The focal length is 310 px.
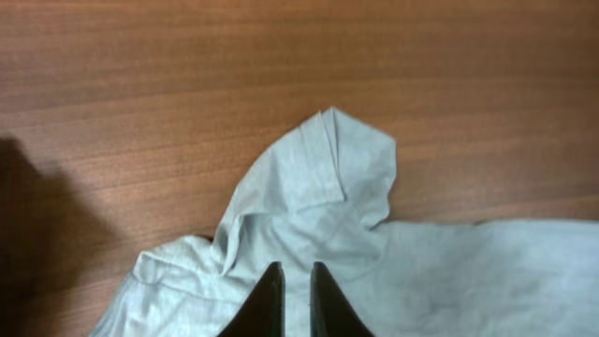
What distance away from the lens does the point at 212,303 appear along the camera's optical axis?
226mm

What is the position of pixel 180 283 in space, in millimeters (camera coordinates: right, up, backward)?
(-90, -85, -226)

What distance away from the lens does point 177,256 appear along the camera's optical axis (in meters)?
0.23

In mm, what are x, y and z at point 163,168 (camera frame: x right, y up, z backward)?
(-110, 1, -244)

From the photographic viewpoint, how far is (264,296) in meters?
0.07

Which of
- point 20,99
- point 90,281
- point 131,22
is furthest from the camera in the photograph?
point 131,22

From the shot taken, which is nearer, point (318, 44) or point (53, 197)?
point (53, 197)

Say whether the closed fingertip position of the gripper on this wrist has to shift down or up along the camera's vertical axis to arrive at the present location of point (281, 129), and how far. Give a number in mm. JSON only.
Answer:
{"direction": "up", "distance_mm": 69}

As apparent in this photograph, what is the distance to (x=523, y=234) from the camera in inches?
10.93

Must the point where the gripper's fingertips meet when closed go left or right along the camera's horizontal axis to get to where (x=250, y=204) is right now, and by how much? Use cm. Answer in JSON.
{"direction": "left", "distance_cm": 3.9}

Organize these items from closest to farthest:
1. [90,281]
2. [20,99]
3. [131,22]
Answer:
[90,281] < [20,99] < [131,22]

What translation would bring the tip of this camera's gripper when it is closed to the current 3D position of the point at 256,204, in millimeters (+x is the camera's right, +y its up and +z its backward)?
(-34, 5, -153)

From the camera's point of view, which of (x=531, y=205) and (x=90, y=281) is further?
(x=531, y=205)

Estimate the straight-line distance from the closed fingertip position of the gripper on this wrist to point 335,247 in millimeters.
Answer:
160

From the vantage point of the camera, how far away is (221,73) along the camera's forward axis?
10.64 inches

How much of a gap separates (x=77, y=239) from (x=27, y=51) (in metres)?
0.16

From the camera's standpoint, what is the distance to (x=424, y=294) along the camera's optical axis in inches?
9.89

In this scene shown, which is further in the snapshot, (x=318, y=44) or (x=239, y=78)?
(x=318, y=44)

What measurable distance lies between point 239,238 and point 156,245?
62 millimetres

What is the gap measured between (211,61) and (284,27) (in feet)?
0.25

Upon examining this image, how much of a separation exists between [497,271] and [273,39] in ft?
0.96

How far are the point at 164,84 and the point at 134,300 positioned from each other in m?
0.17

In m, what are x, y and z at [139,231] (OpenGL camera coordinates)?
(-0.122, -0.048, -0.231)

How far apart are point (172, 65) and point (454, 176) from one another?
274mm

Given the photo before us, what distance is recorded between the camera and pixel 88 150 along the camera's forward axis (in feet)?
0.78

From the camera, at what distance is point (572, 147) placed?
1.013 ft

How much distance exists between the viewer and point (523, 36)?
1.093 feet
